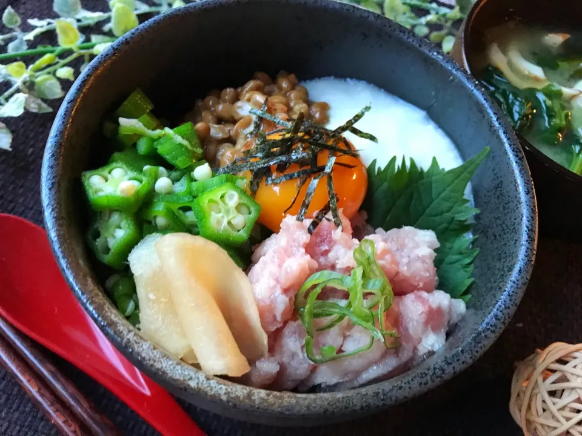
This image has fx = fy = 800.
Prompt: From the camera, how far is the minced tuna at 337,255?
1) 89.1 centimetres
2) 24.5 centimetres
3) 169.9 centimetres
4) 46.8 centimetres
Response: 2

Prompt: Work out which of the pickled ginger slice at 212,303 and the raw egg yolk at 288,191 is closer to the camera.
1) the pickled ginger slice
2) the raw egg yolk
Response: 1

Prompt: Find the distance between the green shiso leaf at 428,212 and the camera.
1) 27.1 centimetres
2) 57.3 centimetres
Response: 1

